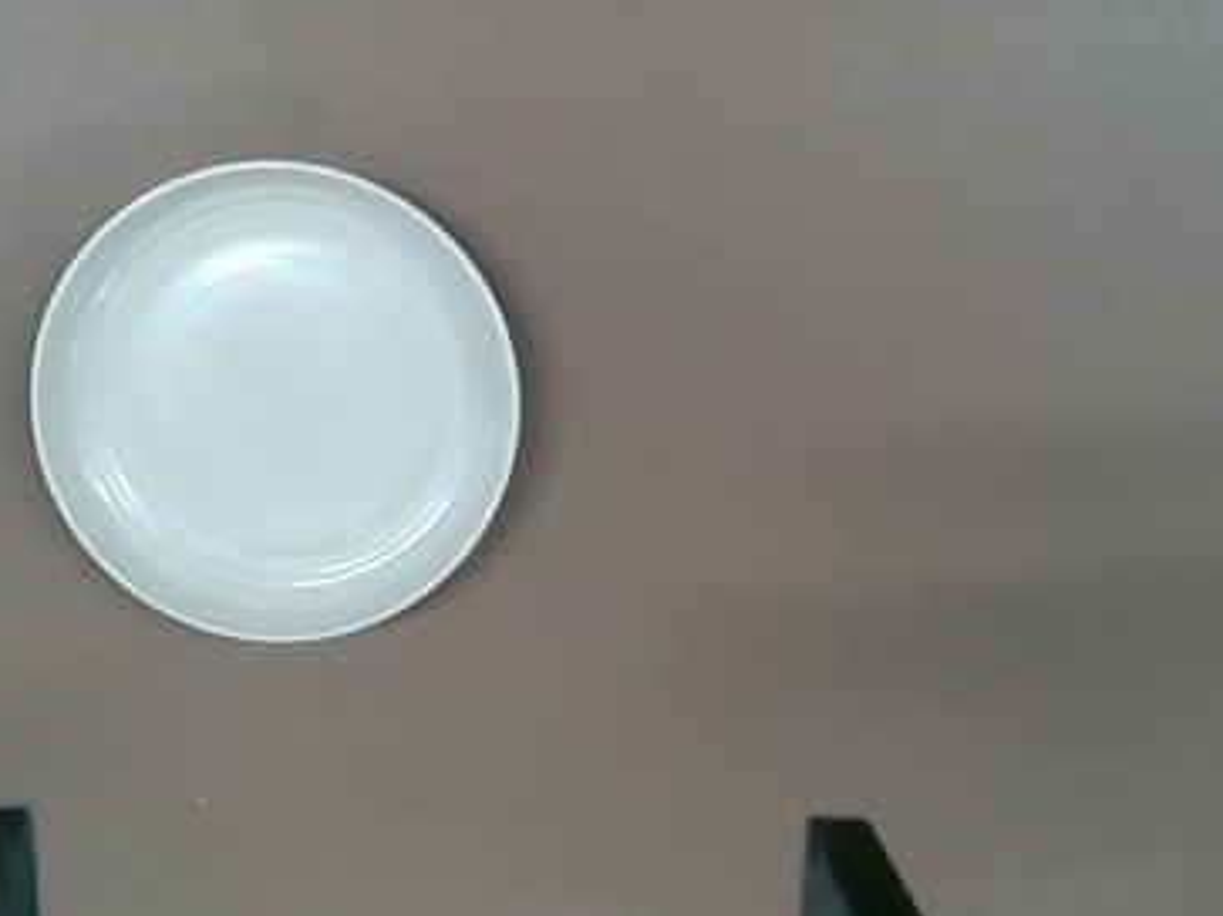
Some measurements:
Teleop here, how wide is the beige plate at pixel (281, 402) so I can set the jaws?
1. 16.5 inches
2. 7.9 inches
2
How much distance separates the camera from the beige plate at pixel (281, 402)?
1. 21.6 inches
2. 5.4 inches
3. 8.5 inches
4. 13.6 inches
1
